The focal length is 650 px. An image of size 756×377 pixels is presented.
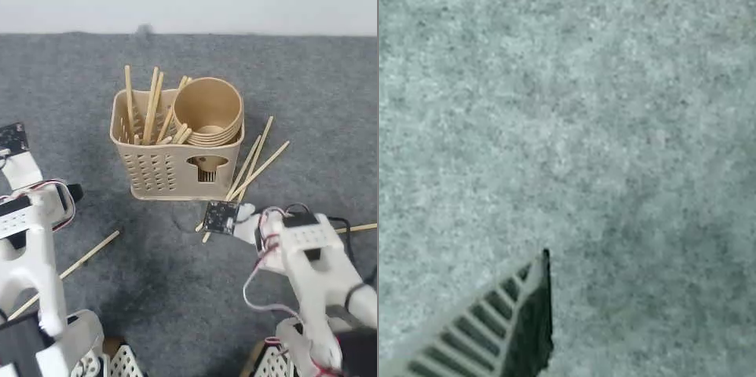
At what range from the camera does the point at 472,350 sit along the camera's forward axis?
10.1cm

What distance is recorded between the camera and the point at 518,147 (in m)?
0.15

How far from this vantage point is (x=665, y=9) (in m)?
0.15

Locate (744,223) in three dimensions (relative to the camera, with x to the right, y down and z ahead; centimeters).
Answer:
(4.0, 0.8, 14.6)

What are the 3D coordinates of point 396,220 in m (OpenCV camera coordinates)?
(-0.039, 0.007, 0.153)

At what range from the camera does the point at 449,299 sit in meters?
0.15

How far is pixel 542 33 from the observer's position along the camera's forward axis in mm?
151

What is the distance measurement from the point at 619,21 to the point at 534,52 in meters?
0.02

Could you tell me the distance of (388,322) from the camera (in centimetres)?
15.3

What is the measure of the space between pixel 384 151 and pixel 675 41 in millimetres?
72

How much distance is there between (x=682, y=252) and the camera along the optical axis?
0.483 feet

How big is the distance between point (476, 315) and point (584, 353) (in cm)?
4.8

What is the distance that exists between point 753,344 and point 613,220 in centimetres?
4.2

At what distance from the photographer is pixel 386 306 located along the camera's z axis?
0.15 meters

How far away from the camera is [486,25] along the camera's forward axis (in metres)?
0.15

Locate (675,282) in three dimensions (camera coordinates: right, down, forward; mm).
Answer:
(25, 21, 147)

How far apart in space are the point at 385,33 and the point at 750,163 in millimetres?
89
